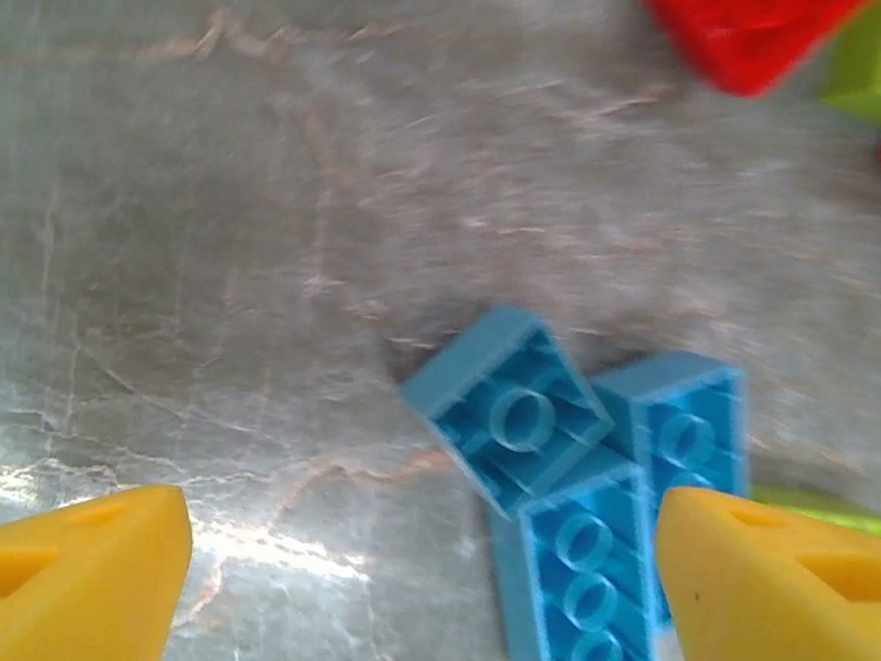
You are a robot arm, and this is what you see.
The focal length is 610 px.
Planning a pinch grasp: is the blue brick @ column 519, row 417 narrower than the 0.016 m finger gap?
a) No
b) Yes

a) No

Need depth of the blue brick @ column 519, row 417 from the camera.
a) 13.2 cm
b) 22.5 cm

a) 13.2 cm

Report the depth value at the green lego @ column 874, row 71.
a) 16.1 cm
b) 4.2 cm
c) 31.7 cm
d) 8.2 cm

a) 16.1 cm

